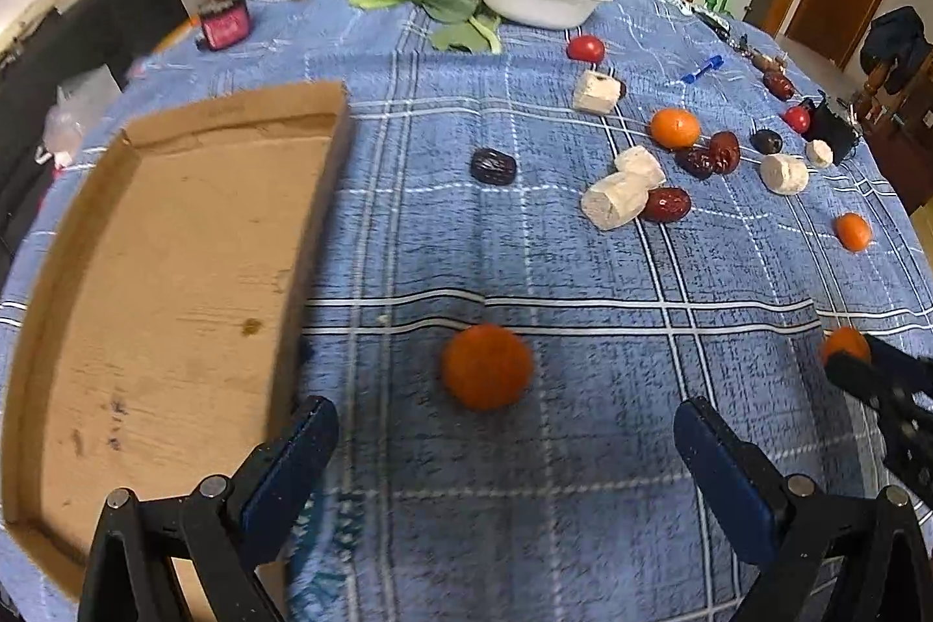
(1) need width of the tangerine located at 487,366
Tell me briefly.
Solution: Around 3.7 cm, I'd say.
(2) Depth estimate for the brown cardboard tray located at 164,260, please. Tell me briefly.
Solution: The depth is 16.9 cm.
